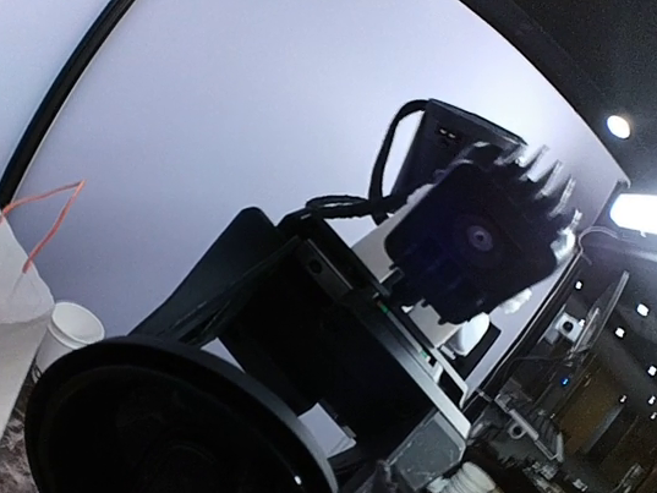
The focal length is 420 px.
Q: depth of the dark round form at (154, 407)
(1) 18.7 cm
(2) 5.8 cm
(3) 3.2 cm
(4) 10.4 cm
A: (4) 10.4 cm
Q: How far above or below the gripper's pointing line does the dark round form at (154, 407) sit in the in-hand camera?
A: Up: 0.9 cm.
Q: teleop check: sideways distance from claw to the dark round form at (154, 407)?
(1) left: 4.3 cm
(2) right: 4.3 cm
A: (1) left: 4.3 cm
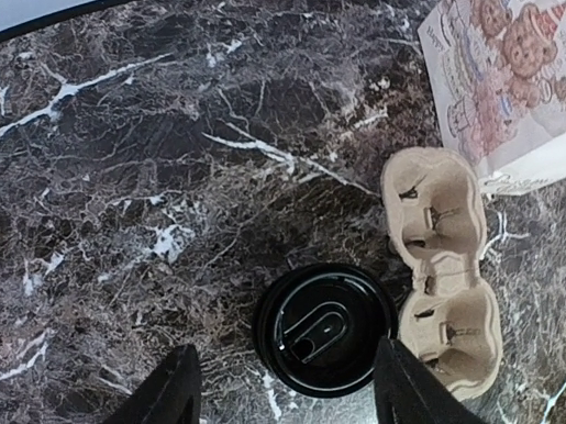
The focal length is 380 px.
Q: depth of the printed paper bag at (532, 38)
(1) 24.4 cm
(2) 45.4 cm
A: (1) 24.4 cm
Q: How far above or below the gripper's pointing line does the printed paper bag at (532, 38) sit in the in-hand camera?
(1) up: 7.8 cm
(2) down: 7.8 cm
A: (1) up: 7.8 cm
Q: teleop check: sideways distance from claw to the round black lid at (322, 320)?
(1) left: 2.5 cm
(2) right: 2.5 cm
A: (2) right: 2.5 cm
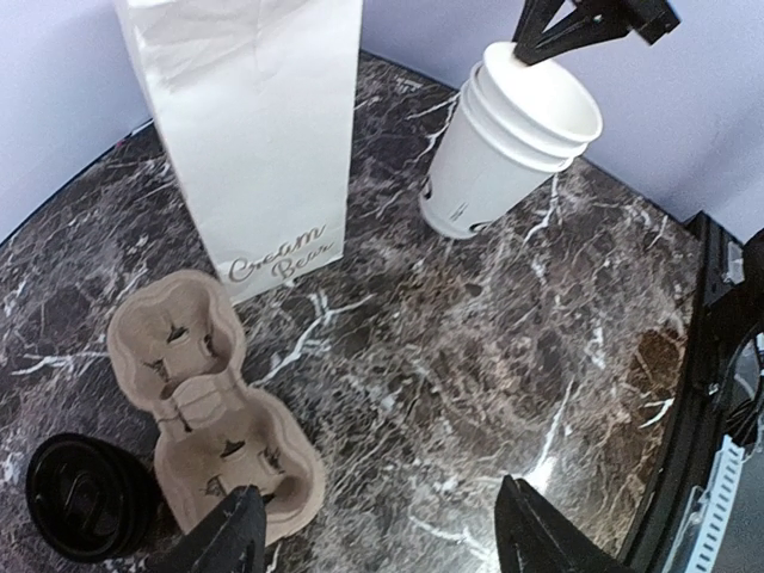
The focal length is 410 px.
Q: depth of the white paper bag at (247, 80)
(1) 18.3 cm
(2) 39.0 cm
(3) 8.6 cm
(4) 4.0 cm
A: (1) 18.3 cm
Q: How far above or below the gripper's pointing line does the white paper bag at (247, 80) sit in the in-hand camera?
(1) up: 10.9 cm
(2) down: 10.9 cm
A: (1) up: 10.9 cm
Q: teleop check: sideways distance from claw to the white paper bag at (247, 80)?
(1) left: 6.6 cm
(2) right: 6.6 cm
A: (1) left: 6.6 cm
